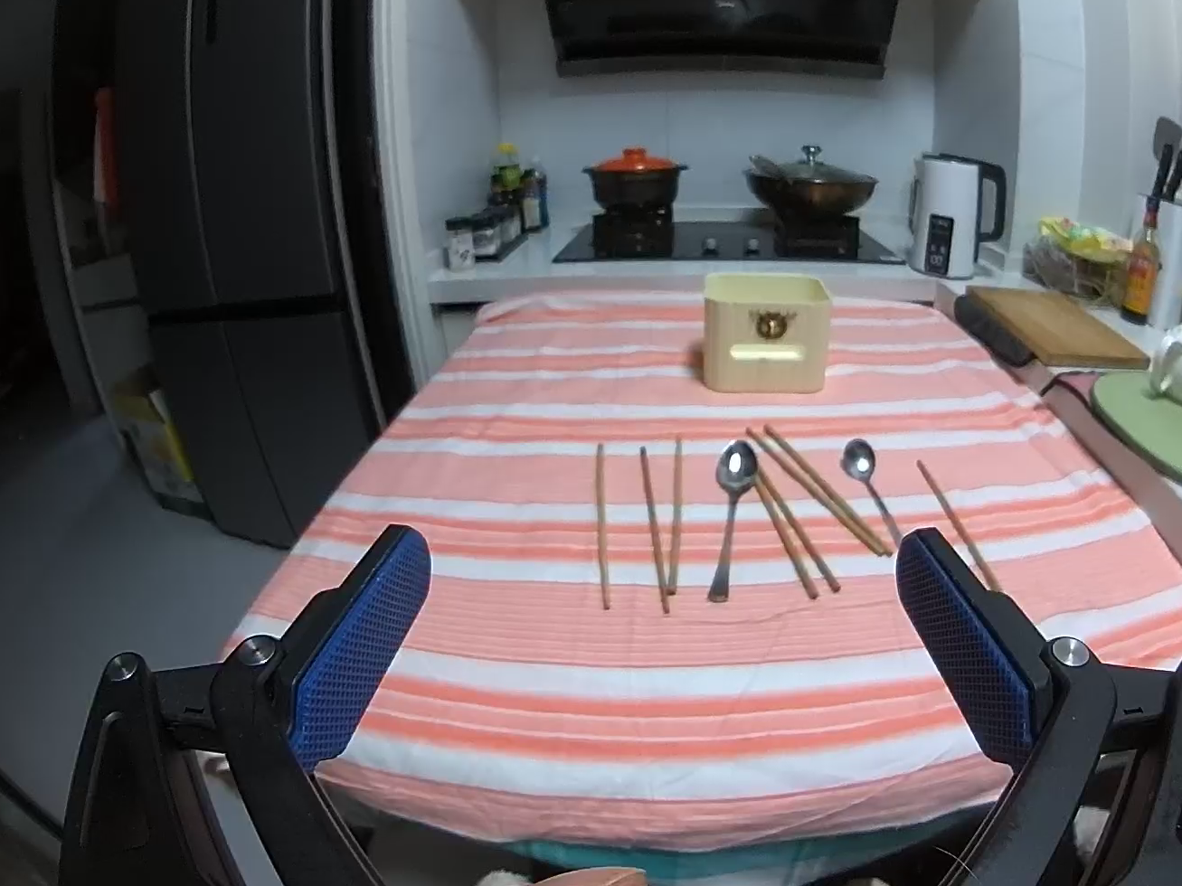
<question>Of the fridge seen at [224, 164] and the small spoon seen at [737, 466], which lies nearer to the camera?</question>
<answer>The small spoon.</answer>
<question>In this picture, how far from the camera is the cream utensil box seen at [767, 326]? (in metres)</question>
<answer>Roughly 0.679 m.</answer>
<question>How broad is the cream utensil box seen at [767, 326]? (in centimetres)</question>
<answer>Roughly 15.7 cm.</answer>
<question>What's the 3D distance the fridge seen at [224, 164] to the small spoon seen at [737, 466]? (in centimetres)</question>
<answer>Roughly 125.6 cm.</answer>
